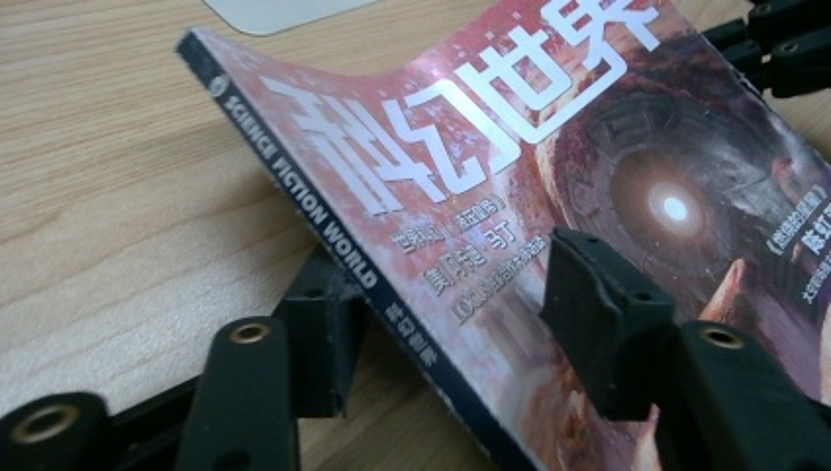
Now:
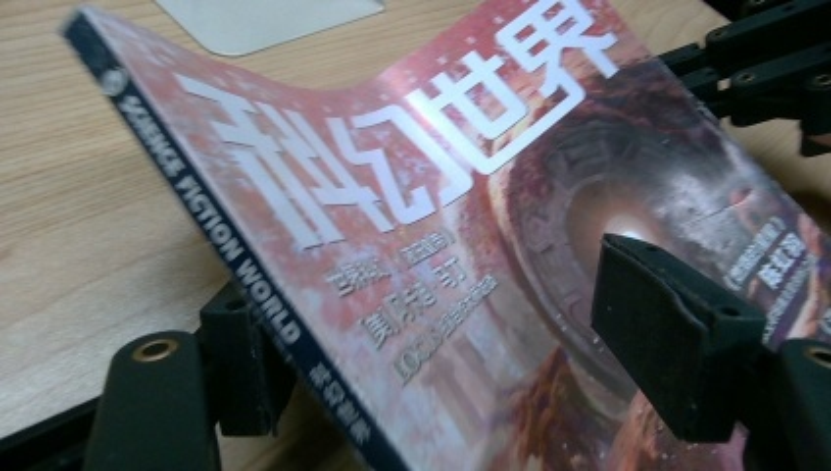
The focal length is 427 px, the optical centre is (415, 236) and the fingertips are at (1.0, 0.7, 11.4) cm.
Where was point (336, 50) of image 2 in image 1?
[359, 29]
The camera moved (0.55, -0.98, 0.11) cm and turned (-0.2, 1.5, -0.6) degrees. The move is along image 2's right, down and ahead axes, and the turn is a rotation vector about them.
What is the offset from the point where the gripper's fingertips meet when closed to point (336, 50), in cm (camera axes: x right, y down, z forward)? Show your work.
Match in image 1: (359, 29)
Lens distortion: small
Without the rotation = (359, 29) rotated by (0.2, -1.5, 0.6) degrees = (350, 26)
Disparity in y = 26 - 50 = -24 px
Pixels from centre = 26 - 236 = -210 px
Depth = (focal length * move down - pixels from centre * move ahead) / disparity = (427 * (-0.98) - (-210) * 0.11) / (-24) = (-418.46 - (-23.1)) / (-24) = -395.36 / (-24) = 16.5 cm
Right of the camera = (x - centre x) * depth / focal length = (336 - 415) * 16.5 / 427 = -3.1 cm
Down from the camera = (y - centre y) * depth / focal length = (50 - 236) * 16.5 / 427 = -7.2 cm
Offset = (right, down, depth) - fingertips = (-3.1, -7.2, 16.5) - (1.0, 0.7, 11.4) = (-4.1, -7.9, 5.1) cm
Is that point where the fingertips would close? no
